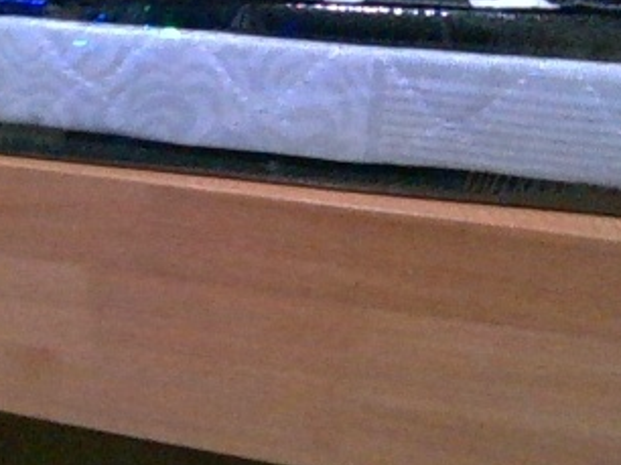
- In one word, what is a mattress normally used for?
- Sleeping
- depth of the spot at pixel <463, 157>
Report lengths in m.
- About 0.326 m from the camera.
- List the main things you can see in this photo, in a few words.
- A white patterned padded strip, a wooden board, dark edges
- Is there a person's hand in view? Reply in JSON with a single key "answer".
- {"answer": "no"}
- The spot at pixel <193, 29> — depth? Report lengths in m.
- Maybe 0.315 m.
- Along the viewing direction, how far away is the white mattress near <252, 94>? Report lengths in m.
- The depth is 0.325 m.
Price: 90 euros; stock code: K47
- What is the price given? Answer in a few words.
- 90 euros
